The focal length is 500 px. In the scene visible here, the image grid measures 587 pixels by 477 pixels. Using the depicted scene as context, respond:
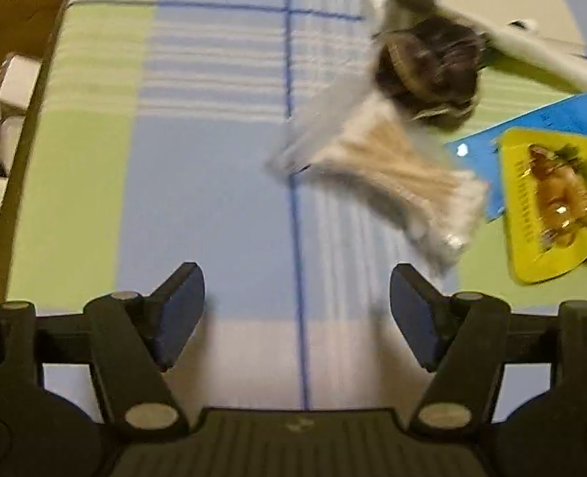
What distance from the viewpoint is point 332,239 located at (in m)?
0.214

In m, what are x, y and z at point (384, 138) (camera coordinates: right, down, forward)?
(0.039, -0.042, 0.209)

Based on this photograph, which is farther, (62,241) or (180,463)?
(62,241)

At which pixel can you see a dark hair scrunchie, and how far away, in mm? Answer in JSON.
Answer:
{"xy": [428, 66], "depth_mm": 219}

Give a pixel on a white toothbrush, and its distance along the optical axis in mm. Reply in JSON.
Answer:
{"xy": [537, 53], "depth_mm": 256}

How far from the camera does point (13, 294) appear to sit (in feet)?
0.599

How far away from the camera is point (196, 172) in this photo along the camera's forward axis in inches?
8.55

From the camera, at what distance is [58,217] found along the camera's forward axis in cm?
19.9

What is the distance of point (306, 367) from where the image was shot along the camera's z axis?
19.1 cm

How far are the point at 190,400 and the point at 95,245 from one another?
74 mm

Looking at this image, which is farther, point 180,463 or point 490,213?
point 490,213

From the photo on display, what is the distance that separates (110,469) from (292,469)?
2.3 cm

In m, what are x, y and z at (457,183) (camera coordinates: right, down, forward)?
(0.068, -0.021, 0.199)

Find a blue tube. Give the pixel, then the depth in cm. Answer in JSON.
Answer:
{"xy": [545, 120], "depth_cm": 24.2}

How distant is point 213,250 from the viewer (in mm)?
204

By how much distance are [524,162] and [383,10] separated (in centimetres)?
11.0

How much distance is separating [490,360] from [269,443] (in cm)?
4.0

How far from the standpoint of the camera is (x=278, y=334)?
0.195 m

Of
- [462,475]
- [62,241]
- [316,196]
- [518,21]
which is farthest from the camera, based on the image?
[518,21]

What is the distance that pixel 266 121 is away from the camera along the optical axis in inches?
9.16
